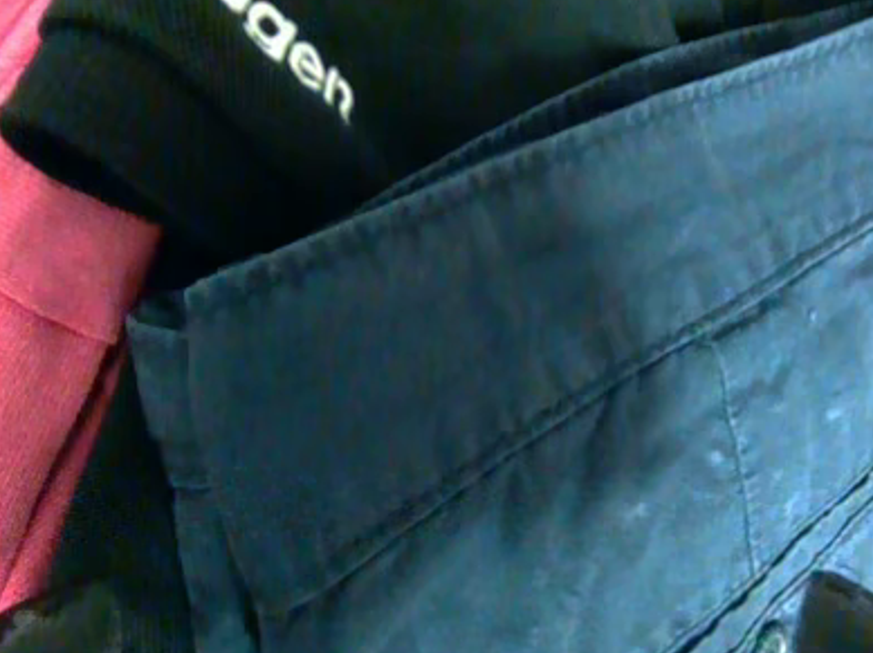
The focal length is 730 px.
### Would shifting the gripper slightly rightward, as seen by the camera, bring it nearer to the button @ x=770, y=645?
Yes

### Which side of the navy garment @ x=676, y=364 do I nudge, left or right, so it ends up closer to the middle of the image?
Right

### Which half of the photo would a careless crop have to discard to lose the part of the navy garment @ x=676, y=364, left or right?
Right

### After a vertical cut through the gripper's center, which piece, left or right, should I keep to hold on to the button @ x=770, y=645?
Right

